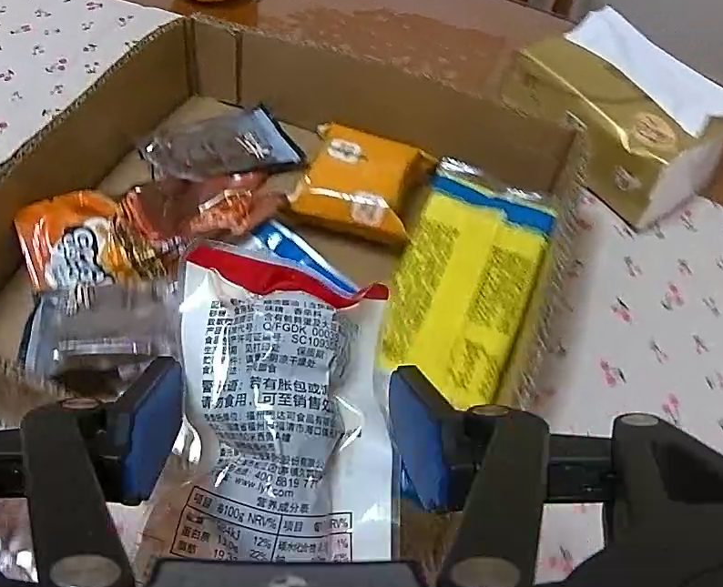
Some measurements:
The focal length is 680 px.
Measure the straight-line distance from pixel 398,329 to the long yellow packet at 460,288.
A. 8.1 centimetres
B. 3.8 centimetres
B.
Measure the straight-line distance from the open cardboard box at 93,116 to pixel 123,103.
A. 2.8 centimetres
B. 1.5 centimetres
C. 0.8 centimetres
A.
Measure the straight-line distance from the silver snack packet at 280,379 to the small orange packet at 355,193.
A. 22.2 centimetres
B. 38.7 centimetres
A.
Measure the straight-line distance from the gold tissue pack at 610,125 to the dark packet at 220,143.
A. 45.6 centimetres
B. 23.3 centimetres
B.
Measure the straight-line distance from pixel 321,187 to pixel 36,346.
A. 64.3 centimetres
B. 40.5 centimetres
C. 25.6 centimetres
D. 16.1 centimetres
D.
